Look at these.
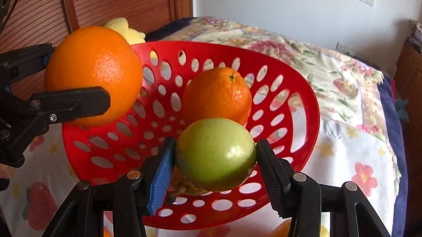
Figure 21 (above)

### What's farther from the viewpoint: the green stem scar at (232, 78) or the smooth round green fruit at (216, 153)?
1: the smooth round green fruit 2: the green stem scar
2

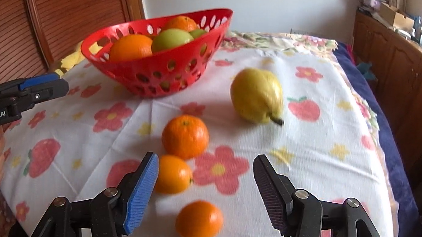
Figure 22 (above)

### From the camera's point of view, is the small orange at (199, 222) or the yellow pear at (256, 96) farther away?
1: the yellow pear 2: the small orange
1

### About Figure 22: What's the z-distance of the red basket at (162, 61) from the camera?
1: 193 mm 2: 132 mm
1

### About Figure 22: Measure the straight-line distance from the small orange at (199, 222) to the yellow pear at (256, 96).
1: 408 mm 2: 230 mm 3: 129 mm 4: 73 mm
3

